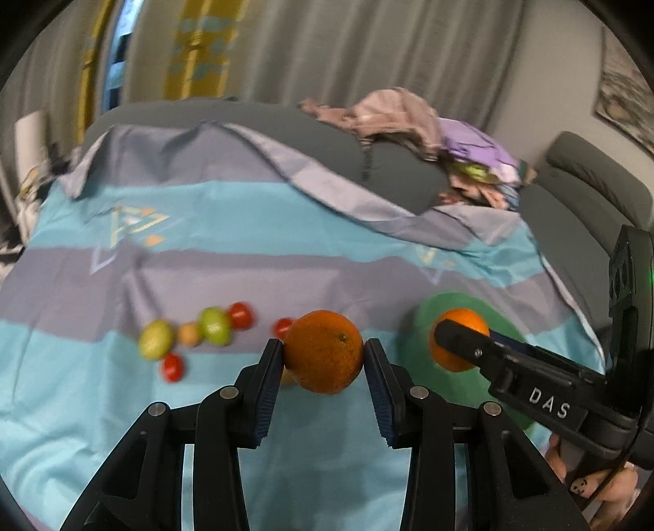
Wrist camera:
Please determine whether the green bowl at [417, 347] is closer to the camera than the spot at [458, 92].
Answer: yep
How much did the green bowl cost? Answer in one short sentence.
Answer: The photo doesn't show what the bowl cost, so I can't tell.
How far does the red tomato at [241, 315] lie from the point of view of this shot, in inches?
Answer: 10 inches
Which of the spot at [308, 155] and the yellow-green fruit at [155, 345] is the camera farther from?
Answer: the spot at [308, 155]
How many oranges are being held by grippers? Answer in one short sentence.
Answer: Two oranges are being held by grippers.
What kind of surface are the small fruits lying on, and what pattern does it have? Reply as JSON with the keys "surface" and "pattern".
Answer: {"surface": "cloth", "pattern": "blue and grey stripes"}
